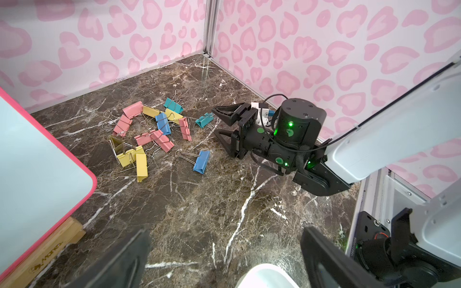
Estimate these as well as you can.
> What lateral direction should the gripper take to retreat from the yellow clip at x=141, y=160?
Right.
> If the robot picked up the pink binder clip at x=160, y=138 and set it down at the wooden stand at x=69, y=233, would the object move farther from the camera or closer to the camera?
Closer.
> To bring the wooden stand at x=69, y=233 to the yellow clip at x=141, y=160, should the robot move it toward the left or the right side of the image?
Right.
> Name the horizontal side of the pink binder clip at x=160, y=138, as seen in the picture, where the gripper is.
Right.
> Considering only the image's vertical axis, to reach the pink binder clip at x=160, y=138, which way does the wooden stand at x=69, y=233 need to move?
Up.
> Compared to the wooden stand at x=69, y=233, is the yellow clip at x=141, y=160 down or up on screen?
Up.
